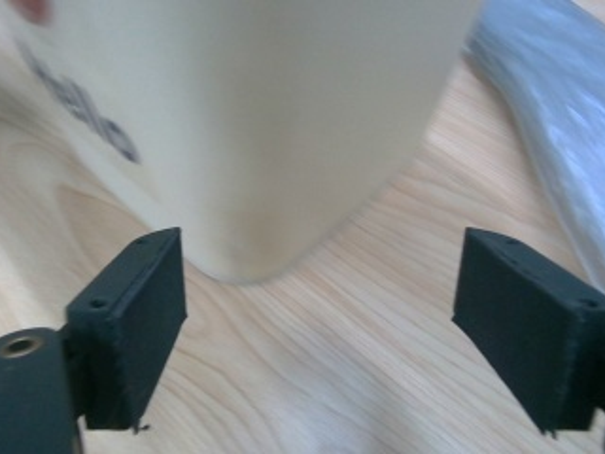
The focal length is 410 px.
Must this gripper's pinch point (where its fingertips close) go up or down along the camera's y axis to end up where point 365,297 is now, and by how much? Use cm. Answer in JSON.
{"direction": "down", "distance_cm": 2.0}

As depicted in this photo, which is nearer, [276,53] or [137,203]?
[276,53]

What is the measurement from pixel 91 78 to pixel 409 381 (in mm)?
135

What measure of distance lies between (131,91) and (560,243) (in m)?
0.176

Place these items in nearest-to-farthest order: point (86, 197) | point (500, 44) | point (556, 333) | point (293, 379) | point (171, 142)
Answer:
point (556, 333)
point (171, 142)
point (293, 379)
point (86, 197)
point (500, 44)

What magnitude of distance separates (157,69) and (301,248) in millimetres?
87

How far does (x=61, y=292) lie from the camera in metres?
0.150

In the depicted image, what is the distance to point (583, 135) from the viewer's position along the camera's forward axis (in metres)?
0.192

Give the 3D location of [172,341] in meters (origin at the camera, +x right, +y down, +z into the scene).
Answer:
(-0.028, 0.024, 0.086)

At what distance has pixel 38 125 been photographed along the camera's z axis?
0.208 m

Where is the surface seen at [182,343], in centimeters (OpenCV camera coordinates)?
(-4.2, 4.0, 14.0)

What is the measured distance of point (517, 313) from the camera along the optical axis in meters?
0.079

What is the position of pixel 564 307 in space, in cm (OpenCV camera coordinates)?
(4.3, 1.3, 6.9)

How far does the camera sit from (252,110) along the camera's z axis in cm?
9.6

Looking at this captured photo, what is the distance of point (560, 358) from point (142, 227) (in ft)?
0.496

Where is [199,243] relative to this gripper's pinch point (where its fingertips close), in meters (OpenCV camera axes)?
(-0.039, -0.001, 0.023)

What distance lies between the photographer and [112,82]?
0.105 m

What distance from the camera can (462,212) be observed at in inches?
7.32

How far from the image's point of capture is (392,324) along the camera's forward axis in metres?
0.150

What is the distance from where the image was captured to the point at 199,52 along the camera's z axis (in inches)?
2.68

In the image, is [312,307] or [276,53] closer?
[276,53]

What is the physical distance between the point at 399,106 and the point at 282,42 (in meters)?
0.085

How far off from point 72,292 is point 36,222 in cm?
4.2

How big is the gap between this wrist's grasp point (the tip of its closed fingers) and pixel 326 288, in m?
0.048

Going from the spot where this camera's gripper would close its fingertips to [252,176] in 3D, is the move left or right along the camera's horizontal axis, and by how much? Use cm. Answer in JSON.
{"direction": "left", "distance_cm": 1.8}

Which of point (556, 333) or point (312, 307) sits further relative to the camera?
point (312, 307)

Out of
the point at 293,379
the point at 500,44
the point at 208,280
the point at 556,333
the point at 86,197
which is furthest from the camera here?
the point at 500,44
